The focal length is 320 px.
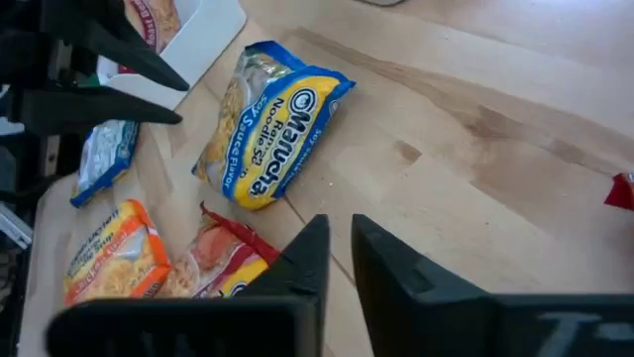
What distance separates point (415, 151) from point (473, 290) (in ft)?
0.502

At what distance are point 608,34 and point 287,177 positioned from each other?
0.673 ft

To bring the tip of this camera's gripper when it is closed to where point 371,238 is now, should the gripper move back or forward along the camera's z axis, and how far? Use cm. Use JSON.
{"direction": "back", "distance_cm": 2.5}

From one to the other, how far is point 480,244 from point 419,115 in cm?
9.3

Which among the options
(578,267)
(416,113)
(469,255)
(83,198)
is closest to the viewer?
(578,267)

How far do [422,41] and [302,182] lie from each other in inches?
5.49

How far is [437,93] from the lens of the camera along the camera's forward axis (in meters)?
0.215

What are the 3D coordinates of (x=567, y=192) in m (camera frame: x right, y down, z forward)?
(0.119, 0.008, 0.151)

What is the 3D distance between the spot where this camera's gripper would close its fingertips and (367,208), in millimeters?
99

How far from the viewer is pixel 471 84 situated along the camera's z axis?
0.668 ft

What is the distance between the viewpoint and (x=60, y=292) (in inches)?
14.90

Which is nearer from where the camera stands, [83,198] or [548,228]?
[548,228]

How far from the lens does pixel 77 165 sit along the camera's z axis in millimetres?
254

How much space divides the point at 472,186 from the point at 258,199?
14.4cm

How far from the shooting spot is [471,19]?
22.6cm

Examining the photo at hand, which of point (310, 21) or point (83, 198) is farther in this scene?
point (83, 198)

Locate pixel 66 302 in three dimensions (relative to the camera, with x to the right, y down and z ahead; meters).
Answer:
(-0.243, 0.125, 0.313)

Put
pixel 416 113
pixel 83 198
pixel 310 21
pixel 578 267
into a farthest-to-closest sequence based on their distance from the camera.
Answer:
1. pixel 83 198
2. pixel 310 21
3. pixel 416 113
4. pixel 578 267

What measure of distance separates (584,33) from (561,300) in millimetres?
211

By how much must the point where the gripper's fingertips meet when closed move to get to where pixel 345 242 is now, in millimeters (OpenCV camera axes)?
(8, 23, 95)

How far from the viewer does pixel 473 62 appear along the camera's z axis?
8.27 inches

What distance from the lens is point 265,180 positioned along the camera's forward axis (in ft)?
0.777

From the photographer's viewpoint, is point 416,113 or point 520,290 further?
point 416,113

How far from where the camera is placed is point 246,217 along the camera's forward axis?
0.262 m

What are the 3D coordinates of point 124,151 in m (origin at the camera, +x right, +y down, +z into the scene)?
(-0.252, -0.033, 0.423)

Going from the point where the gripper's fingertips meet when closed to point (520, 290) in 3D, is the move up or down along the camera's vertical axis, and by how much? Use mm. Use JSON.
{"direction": "down", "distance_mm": 33}

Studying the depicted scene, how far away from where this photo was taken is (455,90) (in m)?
0.208
